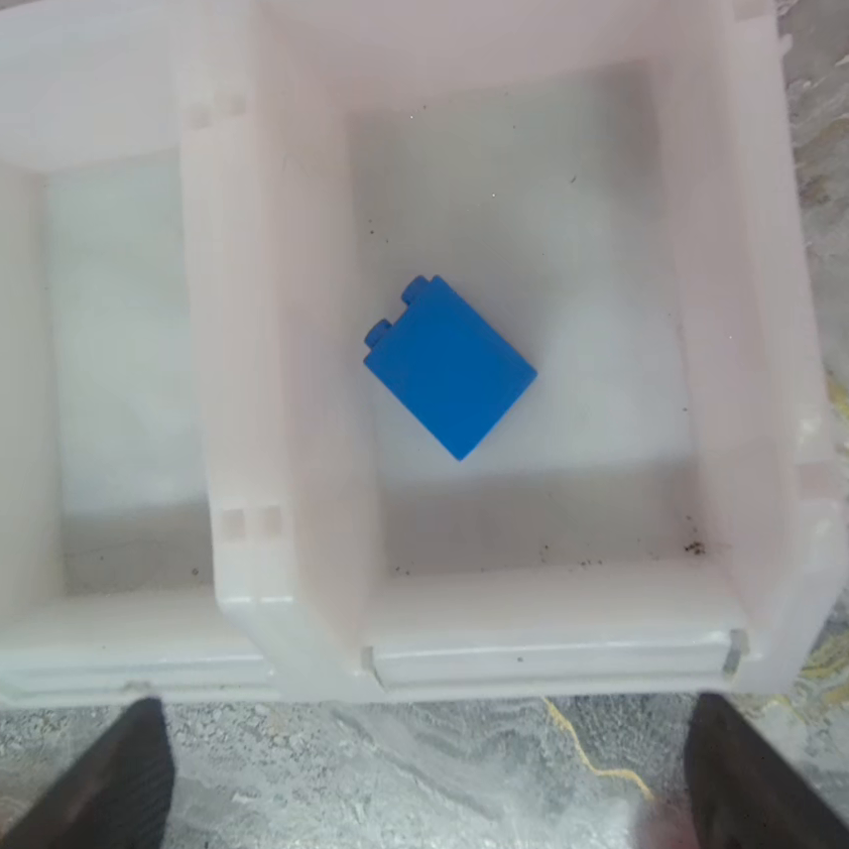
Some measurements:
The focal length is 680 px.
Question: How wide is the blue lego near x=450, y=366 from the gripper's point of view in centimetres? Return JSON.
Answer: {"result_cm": 3.9}

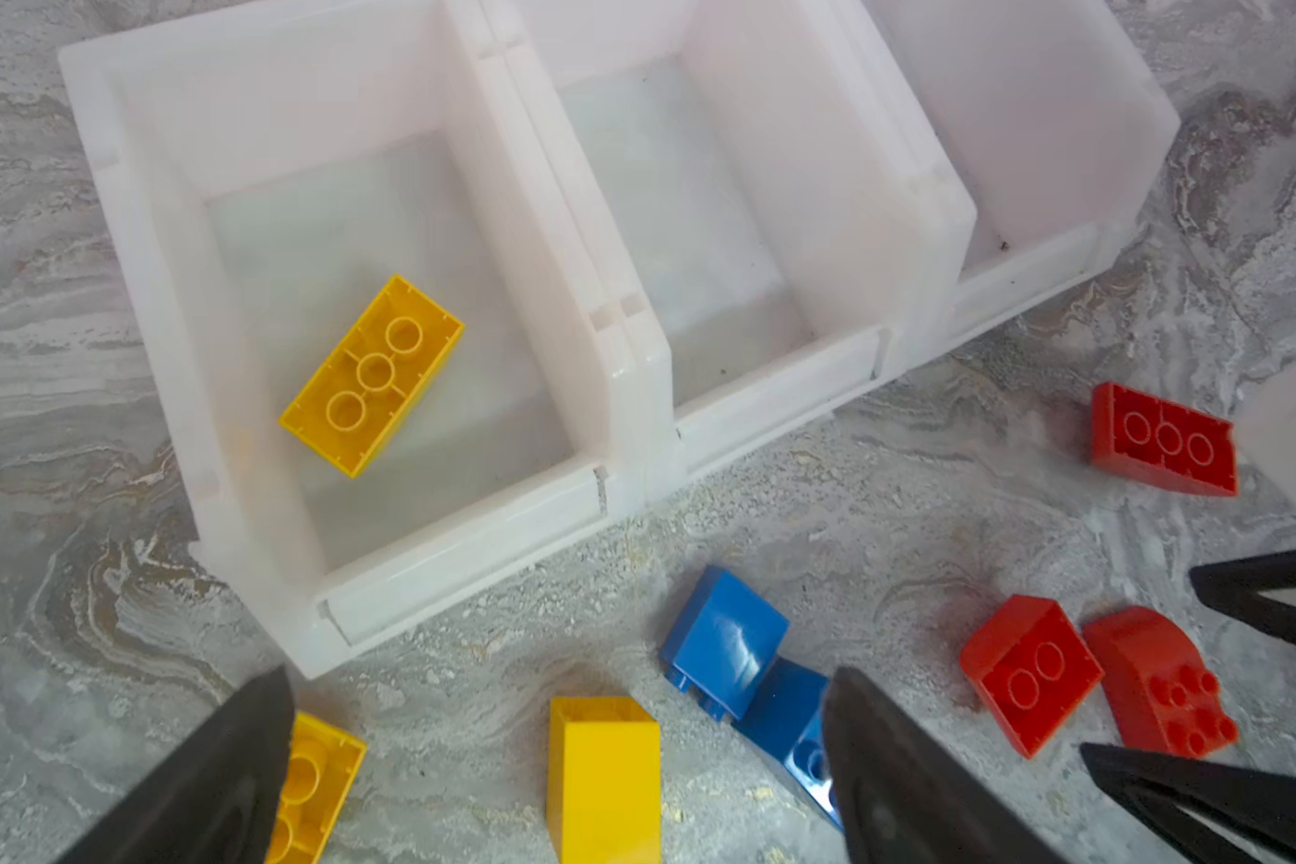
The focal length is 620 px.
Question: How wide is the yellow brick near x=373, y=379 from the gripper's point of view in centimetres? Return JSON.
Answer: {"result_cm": 3.5}

